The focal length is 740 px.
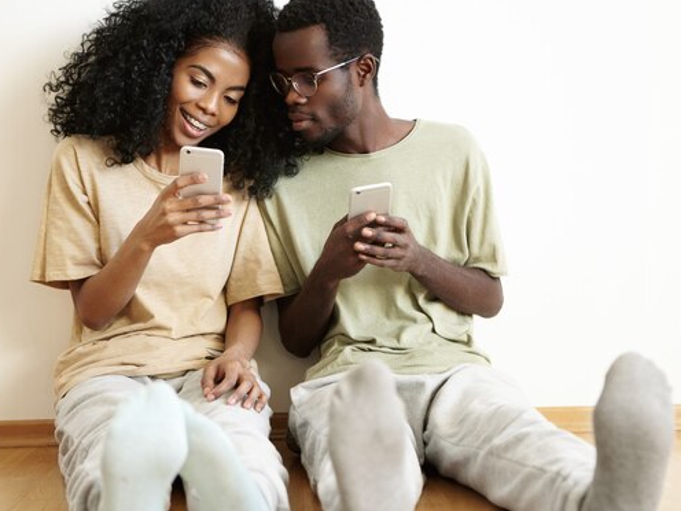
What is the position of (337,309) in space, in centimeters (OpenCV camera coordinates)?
(-1, 13, 174)

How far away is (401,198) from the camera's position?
1758 millimetres

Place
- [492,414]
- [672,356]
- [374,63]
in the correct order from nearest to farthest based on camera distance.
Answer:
[492,414] < [374,63] < [672,356]

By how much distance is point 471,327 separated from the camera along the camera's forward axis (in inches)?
69.9

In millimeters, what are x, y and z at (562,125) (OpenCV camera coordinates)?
(596, -349, 2003)

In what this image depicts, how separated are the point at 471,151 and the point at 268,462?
0.92 metres

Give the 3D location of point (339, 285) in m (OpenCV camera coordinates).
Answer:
(0.00, 0.07, 1.75)

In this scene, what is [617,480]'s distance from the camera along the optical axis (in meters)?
0.97

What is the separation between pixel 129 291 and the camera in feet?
5.07

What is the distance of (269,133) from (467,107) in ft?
1.79

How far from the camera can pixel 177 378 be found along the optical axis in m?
1.63

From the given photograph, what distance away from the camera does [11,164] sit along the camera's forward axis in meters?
1.84

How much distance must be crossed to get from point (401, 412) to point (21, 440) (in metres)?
1.28

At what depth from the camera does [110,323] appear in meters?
1.67

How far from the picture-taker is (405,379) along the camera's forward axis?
5.14 feet

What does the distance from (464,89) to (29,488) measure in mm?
1425

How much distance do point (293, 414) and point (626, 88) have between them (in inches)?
49.2

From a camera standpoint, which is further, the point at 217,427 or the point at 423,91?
the point at 423,91

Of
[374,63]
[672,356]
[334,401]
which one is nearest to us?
[334,401]

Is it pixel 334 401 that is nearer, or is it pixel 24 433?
pixel 334 401

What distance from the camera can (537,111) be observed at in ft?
6.54

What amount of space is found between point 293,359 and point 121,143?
704mm

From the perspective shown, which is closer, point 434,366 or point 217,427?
point 217,427
